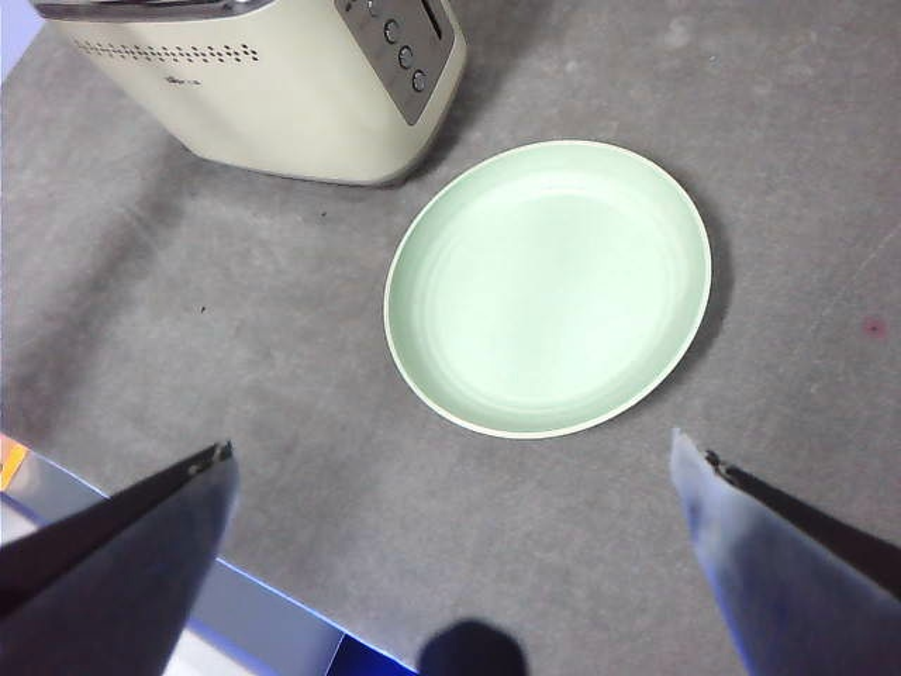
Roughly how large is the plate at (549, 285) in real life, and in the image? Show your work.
Real span ≈ 19.7 cm
Opposite edges: (398, 364), (697, 214)
Span in pixels = √((697 − 398)² + (364 − 214)²) = 335 px
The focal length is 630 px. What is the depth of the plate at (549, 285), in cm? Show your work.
Distance = focal length × real span / span in pixels = 630 × 19.7 / 335 = 37.0 cm
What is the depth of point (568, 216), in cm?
40.9
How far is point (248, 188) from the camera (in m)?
0.533
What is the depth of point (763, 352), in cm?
34.6
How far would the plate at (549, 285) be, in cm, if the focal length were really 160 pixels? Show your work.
Distance = focal length × real span / span in pixels = 160 × 19.7 / 335 = 9.4 cm
